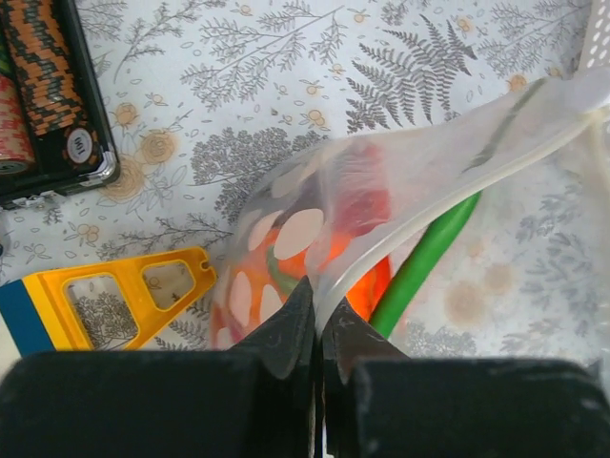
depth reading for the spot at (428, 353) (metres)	0.365
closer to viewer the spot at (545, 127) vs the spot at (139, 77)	spot at (545, 127)
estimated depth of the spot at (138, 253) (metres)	0.349
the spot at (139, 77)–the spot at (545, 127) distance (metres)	0.339
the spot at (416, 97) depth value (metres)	0.390
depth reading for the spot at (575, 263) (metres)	0.382
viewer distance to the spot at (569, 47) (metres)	0.414
